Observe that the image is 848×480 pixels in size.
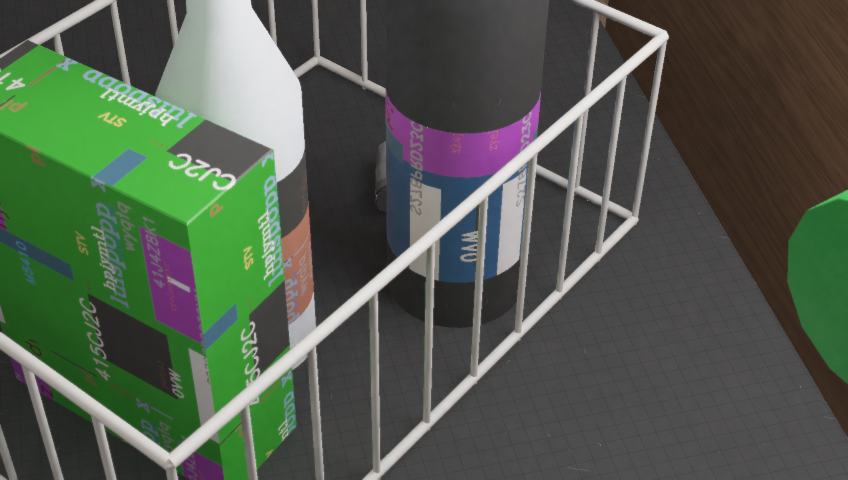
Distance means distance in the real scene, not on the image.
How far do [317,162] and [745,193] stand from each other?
512 millimetres

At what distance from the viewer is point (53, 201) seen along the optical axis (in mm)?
660

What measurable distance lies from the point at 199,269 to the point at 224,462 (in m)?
0.144

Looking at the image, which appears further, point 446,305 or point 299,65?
point 299,65

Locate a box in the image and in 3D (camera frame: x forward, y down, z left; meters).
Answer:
(141, 258), at (0.646, 0.009, 0.134)

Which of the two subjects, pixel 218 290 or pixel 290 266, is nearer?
pixel 218 290

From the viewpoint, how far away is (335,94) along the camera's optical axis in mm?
1016

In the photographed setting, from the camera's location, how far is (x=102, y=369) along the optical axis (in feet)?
2.425

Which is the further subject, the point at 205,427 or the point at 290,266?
the point at 290,266

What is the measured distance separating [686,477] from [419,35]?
28.9 cm

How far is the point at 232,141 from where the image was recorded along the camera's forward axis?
2.125ft

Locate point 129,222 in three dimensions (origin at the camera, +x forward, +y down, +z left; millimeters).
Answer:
(632, -8, 137)

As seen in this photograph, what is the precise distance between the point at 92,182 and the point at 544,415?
308mm

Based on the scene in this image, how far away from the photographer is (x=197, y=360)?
0.674 metres

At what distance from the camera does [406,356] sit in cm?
82.9

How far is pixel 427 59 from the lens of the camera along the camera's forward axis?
0.712 m

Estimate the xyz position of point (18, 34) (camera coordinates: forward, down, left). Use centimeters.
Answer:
(106.7, -16.1, 31.7)

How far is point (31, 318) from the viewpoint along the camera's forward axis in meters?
0.751
